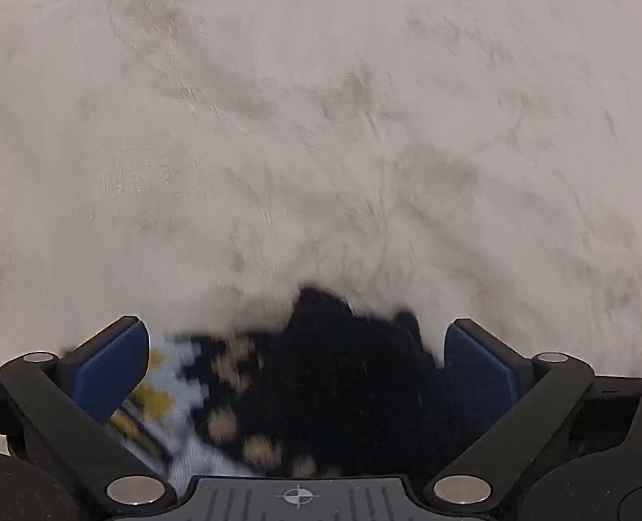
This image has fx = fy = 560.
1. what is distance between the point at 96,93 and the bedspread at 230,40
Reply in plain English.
Estimated: 8.0 cm.
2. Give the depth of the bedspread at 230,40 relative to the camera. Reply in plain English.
About 26.8 cm from the camera.
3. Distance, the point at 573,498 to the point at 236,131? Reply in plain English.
It's about 21.2 cm.
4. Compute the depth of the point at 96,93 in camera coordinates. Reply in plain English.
22.2 cm, roughly.
